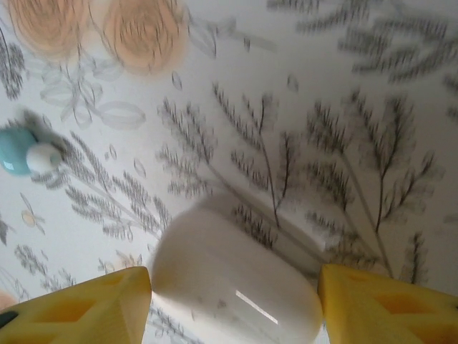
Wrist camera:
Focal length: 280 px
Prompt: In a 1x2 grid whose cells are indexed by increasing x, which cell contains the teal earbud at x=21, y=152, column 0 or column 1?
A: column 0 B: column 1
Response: A

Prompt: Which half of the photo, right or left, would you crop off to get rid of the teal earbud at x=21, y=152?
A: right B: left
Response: B

